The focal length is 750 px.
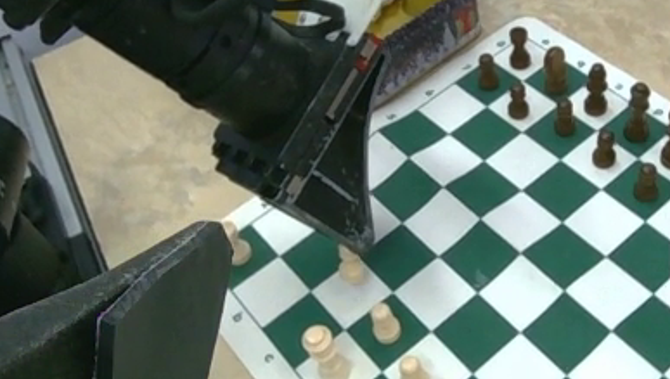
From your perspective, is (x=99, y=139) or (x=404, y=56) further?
(x=99, y=139)

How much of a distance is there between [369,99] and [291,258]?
142mm

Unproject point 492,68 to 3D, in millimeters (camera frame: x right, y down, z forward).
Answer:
(118, -90, 546)

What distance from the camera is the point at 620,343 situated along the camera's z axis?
409mm

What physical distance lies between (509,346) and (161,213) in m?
0.27

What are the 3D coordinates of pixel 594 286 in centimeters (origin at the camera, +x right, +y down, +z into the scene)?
(15.6, 5.8, 43.6)

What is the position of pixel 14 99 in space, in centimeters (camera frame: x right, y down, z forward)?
(-26.1, -7.6, 66.9)

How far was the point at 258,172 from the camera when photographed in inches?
15.20

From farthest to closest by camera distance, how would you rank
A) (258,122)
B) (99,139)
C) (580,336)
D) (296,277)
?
(99,139) > (296,277) > (580,336) > (258,122)

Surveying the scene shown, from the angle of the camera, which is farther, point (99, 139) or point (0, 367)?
point (99, 139)

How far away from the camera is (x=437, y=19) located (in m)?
0.56

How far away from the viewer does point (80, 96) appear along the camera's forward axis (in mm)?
658

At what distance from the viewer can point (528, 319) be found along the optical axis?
1.420ft

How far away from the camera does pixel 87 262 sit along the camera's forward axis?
21.24 inches

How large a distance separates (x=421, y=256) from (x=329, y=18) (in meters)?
0.17

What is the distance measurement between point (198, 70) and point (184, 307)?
23.4 centimetres

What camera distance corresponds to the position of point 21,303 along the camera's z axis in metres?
0.49

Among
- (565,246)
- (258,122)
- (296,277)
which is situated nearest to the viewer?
(258,122)

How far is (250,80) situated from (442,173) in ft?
0.65

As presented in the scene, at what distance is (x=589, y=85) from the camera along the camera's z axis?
0.50m

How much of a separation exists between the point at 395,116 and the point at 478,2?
144mm

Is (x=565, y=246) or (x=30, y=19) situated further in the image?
(x=565, y=246)

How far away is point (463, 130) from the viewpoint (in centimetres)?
53.5
